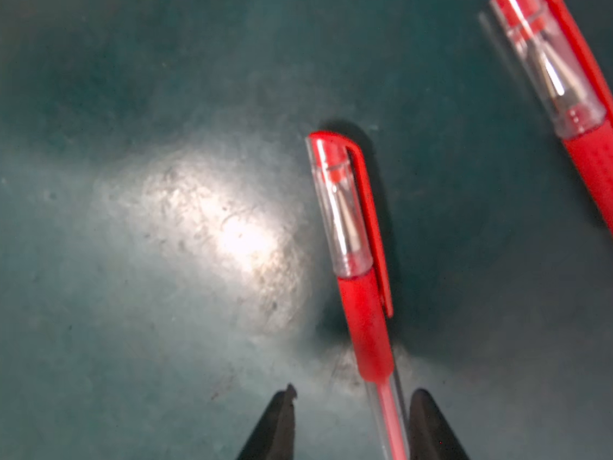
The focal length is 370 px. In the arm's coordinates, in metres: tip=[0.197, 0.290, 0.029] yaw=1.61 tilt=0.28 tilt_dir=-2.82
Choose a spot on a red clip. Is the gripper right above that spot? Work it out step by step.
Red clip: pixel (327, 136)
Spot straight below the gripper: (350, 369)
Gap right in the picture ≈ -0.006 m
Gap up in the picture ≈ 0.066 m
Picture right, in the arm's axes = (cos(yaw), sin(yaw)) = (cos(1.61), sin(1.61)) = (-0.039, 0.999)
Picture up, in the arm's axes = (-sin(yaw), cos(yaw)) = (-0.999, -0.039)
Move = gap right × picture right + gap up × picture up = -0.006 × (-0.039, 0.999) + 0.066 × (-0.999, -0.039) = (-0.066, -0.009) m
Target = tip + move = (0.197, 0.290) + (-0.066, -0.009) = (0.131, 0.281) m
Distance to move = √((-0.066)² + (-0.009)²) = 0.067 m
Lined up (within 0.02 m)? 0.067 ≥ 0.02, so no
